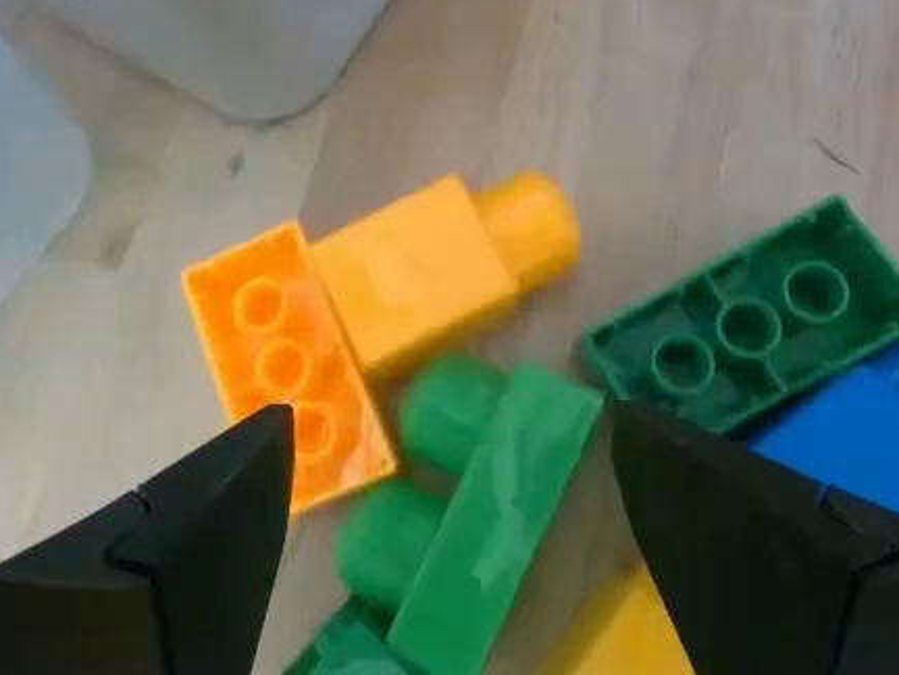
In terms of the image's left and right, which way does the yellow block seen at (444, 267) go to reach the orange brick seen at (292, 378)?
Left.
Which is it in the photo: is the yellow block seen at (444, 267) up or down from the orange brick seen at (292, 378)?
Up.
